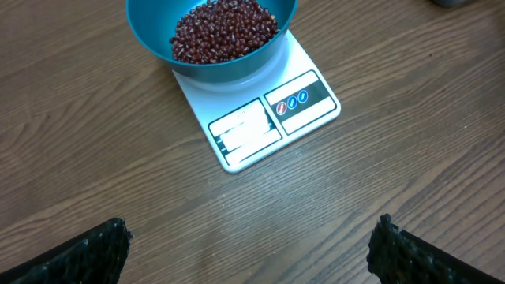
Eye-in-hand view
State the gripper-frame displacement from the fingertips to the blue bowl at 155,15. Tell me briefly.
10.9 cm left, 7.5 cm up and 24.3 cm forward.
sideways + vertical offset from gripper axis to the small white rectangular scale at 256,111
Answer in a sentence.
To line the gripper up with the small white rectangular scale at 256,111 in its own frame, it should move 0.4 cm right and 2.5 cm down.
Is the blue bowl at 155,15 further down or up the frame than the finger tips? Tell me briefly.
In the frame, the blue bowl at 155,15 appears further up.
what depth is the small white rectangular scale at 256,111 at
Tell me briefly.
Somewhere near 29.3 cm.
